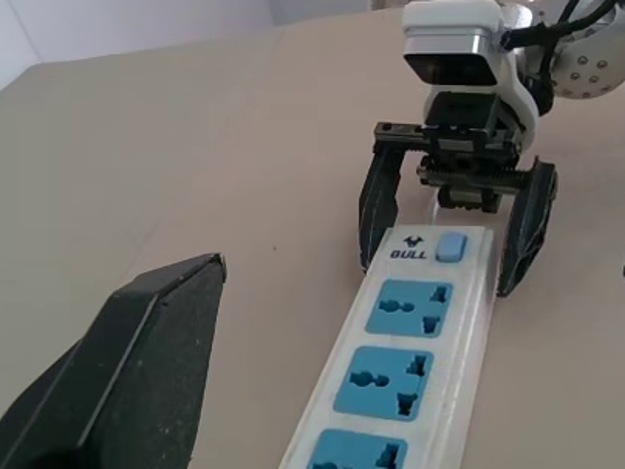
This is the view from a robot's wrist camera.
Query: Need the closer of the surface at 587,84 and the surface at 471,410 to the camera.
Result: surface at 471,410
Query: The surface at 517,259 and the surface at 23,47: which one is nearer to the camera?
Result: surface at 517,259
Query: Range to the surface at 536,424 (mm)? Leave out the unit.
Result: 238
